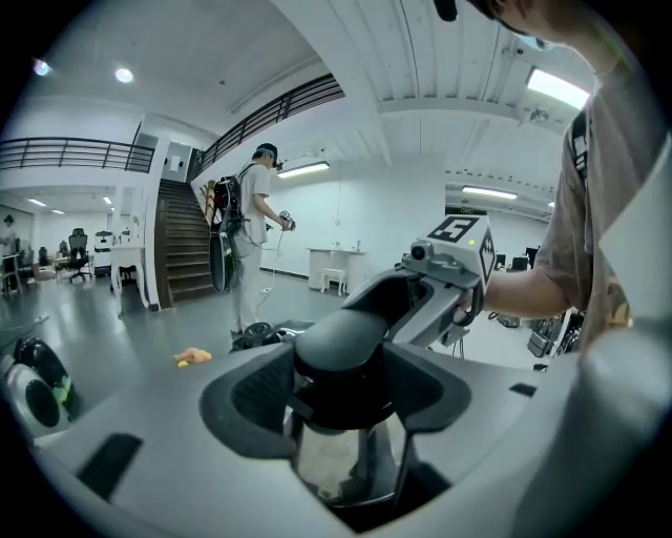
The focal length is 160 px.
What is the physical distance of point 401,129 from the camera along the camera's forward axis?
176.5 centimetres

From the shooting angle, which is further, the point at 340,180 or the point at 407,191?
the point at 340,180

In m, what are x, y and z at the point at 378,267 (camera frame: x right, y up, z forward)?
(0.767, 0.002, 2.825)

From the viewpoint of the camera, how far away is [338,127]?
1.81 meters

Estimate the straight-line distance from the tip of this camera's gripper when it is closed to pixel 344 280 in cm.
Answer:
261.5

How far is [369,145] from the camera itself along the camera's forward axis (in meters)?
2.29

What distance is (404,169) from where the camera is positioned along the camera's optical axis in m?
2.45

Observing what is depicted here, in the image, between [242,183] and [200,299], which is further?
[200,299]

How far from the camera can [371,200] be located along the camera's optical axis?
2.76m

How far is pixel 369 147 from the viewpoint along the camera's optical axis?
7.727ft

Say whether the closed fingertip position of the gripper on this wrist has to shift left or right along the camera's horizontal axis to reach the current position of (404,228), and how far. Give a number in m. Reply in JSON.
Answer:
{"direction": "right", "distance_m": 1.175}

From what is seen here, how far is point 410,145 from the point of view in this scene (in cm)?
208.9

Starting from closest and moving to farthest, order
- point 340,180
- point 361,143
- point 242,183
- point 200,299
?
point 242,183
point 200,299
point 361,143
point 340,180

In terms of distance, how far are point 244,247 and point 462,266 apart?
130.9 cm

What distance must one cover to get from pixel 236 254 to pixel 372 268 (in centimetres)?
227.0

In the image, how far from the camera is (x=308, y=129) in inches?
76.99

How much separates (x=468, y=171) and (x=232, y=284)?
4.26 m

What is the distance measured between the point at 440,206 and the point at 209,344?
3.51 metres

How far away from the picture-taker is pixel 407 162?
2406mm

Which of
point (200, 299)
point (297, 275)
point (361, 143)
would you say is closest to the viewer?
point (200, 299)

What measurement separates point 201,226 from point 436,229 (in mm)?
4219

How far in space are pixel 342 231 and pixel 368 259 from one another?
2.398 ft

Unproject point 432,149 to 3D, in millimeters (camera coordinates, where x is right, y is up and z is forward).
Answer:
(1606, 1983, 2049)

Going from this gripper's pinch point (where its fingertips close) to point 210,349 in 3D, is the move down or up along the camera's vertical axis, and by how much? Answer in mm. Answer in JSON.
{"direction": "down", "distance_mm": 602}

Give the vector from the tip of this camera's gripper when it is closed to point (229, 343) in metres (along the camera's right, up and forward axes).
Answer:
(-0.917, -0.590, 1.009)

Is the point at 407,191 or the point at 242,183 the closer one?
the point at 242,183

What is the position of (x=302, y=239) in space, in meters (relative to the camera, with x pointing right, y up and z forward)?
(-0.747, 0.636, 3.447)
